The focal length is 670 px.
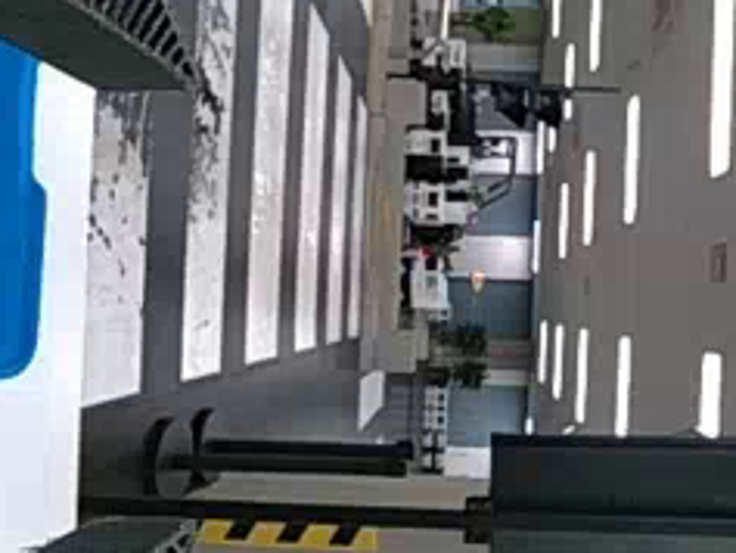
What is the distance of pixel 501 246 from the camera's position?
903.3 centimetres

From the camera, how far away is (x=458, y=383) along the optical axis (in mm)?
8780

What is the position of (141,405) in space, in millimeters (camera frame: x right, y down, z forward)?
(-721, 419, 2263)

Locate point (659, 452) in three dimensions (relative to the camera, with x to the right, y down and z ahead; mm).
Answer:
(724, 436, 1573)

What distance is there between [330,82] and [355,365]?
2.304 metres

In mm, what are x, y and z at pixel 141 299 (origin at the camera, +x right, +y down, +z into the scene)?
(-714, 77, 2260)

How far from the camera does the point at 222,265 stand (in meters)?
2.891

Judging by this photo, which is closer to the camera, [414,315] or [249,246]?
[249,246]

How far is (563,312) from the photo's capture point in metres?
7.787

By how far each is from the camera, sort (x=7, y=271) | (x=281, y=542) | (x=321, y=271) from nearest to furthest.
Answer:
(x=7, y=271) < (x=281, y=542) < (x=321, y=271)

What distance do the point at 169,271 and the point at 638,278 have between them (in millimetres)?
4254

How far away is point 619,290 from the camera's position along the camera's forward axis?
5871 mm

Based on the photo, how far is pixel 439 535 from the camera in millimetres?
2256

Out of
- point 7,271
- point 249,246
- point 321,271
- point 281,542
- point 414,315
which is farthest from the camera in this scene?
point 414,315

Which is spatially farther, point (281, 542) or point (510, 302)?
point (510, 302)

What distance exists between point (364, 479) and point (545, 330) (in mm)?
6544

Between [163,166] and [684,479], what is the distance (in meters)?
1.899

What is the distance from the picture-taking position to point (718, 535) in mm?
1455

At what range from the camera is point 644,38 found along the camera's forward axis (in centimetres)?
556.5

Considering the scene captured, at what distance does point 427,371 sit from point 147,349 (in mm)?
6594

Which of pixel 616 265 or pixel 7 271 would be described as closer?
pixel 7 271

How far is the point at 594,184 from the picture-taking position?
680.2cm

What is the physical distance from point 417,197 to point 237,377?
5.072 m
